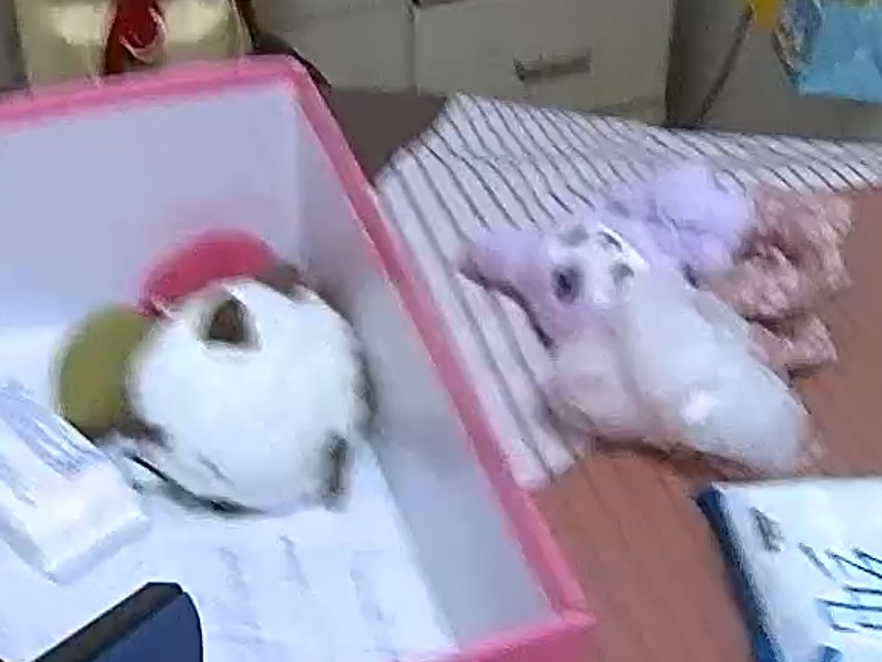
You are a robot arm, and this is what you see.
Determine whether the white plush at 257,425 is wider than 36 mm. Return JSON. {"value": true}
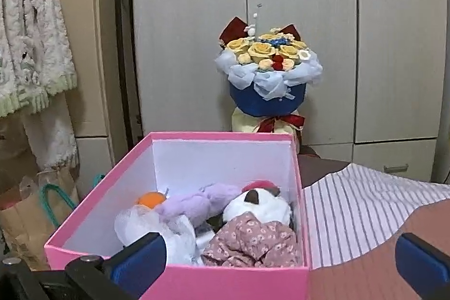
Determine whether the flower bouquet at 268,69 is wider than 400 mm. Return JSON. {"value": false}
